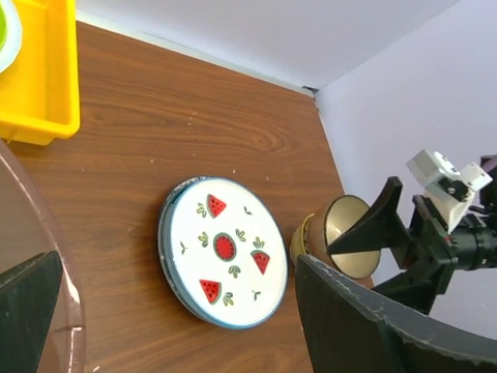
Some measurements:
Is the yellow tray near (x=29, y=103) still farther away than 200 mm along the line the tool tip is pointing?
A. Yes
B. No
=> A
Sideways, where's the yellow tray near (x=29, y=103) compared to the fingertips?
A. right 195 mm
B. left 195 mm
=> B
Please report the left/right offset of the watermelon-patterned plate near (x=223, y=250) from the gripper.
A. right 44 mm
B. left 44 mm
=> A
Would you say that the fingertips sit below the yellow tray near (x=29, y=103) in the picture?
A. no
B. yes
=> B
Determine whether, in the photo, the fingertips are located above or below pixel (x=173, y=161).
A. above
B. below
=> B
